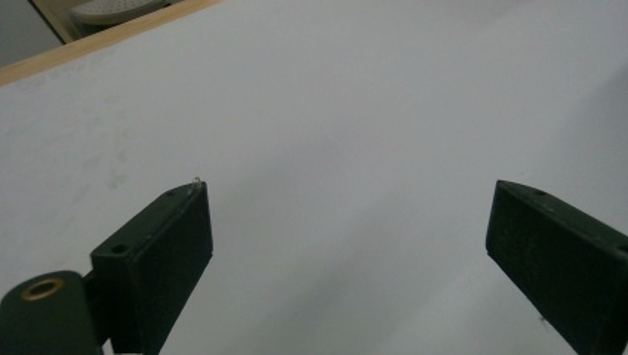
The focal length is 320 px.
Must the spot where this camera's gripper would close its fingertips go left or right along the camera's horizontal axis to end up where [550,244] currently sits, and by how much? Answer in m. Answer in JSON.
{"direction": "right", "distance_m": 0.045}

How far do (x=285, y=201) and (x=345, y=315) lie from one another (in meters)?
0.071

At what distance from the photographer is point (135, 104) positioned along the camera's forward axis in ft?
0.835

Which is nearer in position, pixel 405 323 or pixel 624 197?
pixel 405 323

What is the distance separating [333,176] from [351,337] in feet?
0.294

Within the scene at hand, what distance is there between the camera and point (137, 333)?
6.3 cm

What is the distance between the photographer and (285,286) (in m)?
0.155

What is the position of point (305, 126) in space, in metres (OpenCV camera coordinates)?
(-0.005, -0.035, 0.222)

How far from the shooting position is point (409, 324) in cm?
14.0

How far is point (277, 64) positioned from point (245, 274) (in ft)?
0.595

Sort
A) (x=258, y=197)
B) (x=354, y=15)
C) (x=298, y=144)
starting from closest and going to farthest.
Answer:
(x=258, y=197) → (x=298, y=144) → (x=354, y=15)

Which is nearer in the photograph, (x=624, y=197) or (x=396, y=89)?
(x=624, y=197)

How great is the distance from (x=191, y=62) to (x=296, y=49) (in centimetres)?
9.4

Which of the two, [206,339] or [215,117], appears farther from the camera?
[215,117]

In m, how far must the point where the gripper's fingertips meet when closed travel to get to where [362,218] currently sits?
0.066

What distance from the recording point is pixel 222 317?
0.488 ft

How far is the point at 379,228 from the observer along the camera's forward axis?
0.557 ft

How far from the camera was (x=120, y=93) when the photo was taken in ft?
0.871

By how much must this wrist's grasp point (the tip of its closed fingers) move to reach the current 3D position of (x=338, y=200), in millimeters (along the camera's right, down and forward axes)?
(4, 7, 71)

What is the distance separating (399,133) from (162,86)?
19.6cm

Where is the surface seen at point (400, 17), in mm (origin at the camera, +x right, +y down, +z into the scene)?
(83, -151, 300)

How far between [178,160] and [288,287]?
11.7 cm

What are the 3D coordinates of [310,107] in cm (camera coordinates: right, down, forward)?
(-0.2, -5.1, 23.4)

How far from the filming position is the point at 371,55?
0.874ft

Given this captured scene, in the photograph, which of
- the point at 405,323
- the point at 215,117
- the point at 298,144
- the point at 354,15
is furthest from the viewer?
the point at 354,15

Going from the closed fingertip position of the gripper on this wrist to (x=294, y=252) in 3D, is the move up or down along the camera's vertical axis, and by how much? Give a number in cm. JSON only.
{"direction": "down", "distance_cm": 3.2}

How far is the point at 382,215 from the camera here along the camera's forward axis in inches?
6.87
